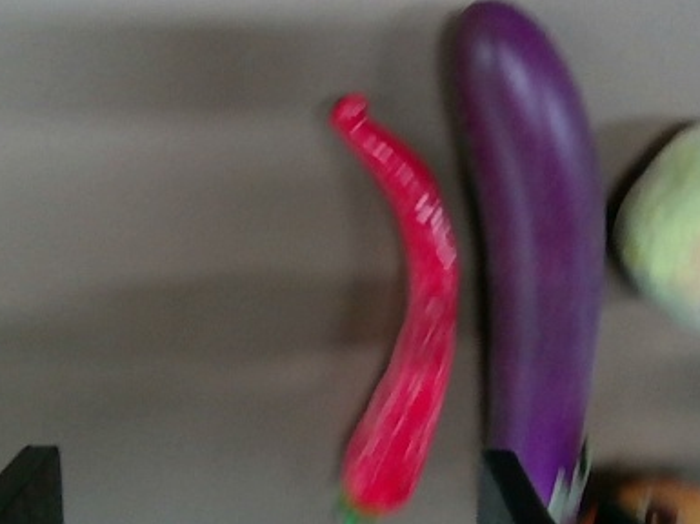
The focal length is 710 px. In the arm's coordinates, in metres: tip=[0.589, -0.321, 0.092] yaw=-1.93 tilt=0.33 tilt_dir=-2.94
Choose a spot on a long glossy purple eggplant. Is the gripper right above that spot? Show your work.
Long glossy purple eggplant: at (531, 151)
Spot straight below the gripper: (237, 273)
Error right in the picture ≈ 0.094 m
Error up in the picture ≈ 0.049 m
Picture right, in the arm's axes = (cos(yaw), sin(yaw)) = (cos(-1.93), sin(-1.93)) = (-0.352, -0.936)
Picture up, in the arm's axes = (-sin(yaw), cos(yaw)) = (0.936, -0.352)
Move = error right × picture right + error up × picture up = 0.094 × (-0.352, -0.936) + 0.049 × (0.936, -0.352) = (0.013, -0.105) m
Goal = tip + move = (0.589, -0.321) + (0.013, -0.105) = (0.602, -0.426) m
Distance to move = √(0.013² + (-0.105)²) = 0.106 m
Lined up (within 0.02 m)? 0.106 ≥ 0.02, so no
